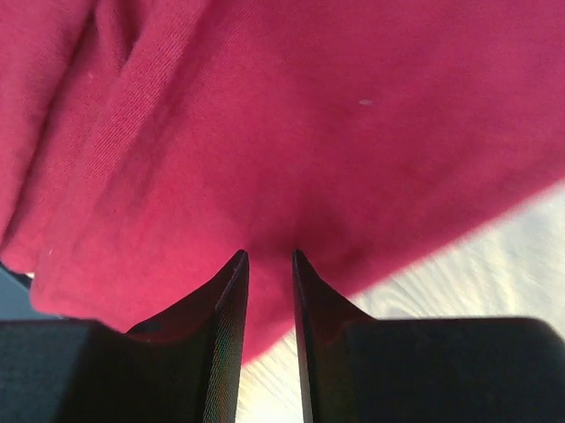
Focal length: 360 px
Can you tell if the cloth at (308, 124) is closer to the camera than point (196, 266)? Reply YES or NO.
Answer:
YES
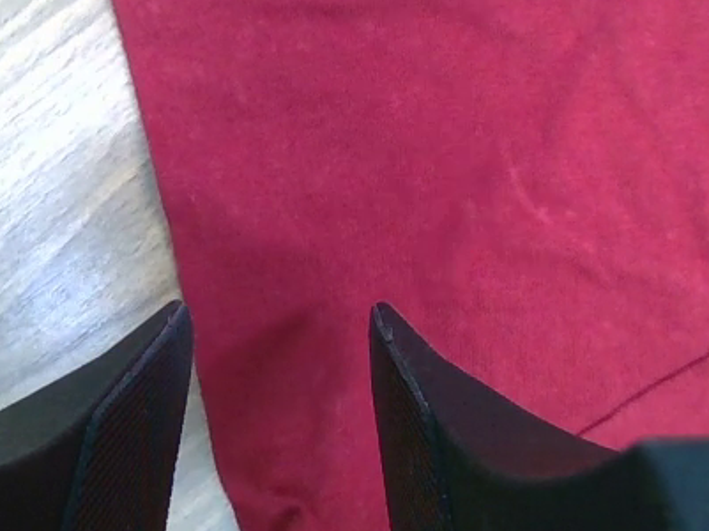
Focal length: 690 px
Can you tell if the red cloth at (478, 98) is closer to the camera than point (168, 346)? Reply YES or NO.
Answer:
NO
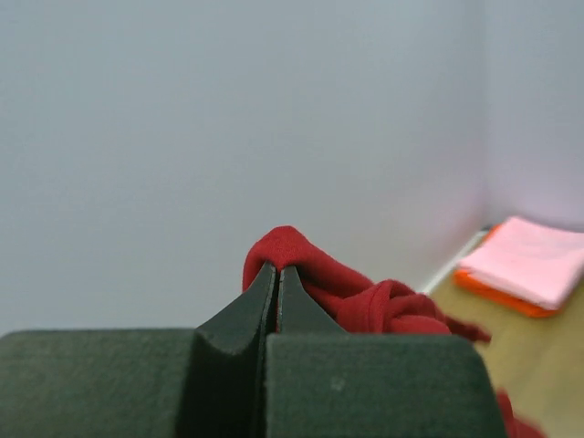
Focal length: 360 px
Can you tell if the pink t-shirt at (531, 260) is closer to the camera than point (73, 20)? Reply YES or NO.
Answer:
NO
